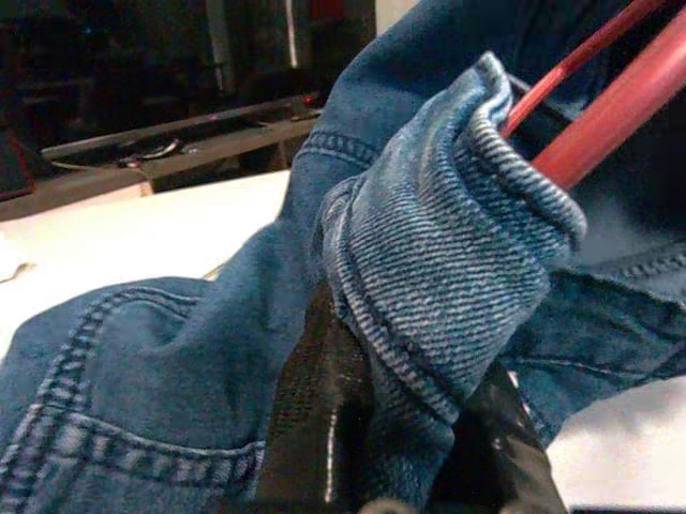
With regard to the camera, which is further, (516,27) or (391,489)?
(516,27)

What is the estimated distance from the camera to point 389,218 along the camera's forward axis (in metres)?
0.061

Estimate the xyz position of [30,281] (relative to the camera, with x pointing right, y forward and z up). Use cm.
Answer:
(-31.0, 42.7, -2.4)

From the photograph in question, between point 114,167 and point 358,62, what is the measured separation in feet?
3.809

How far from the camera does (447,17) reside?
0.425 feet

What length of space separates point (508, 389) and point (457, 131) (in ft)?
0.127

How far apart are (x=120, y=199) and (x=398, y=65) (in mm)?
1138

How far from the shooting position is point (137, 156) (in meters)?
1.188

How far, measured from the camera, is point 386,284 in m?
0.058

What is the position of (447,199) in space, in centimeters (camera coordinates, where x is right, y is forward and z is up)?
(1.3, 5.7, 0.8)

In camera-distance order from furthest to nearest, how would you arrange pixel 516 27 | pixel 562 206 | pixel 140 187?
pixel 140 187, pixel 516 27, pixel 562 206

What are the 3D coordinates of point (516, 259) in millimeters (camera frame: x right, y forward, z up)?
(22, 56, 0)

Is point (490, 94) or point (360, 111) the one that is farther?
point (360, 111)

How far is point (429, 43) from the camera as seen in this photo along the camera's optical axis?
13.4 cm

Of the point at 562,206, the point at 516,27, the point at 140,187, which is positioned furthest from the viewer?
the point at 140,187

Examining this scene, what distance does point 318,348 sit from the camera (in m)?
0.063

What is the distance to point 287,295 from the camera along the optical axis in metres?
0.122

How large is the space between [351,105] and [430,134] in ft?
0.289

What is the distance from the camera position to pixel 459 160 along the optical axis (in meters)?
0.059

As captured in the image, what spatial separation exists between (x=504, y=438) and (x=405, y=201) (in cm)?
3.4

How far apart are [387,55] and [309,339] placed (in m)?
0.109

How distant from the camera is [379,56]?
5.59 inches
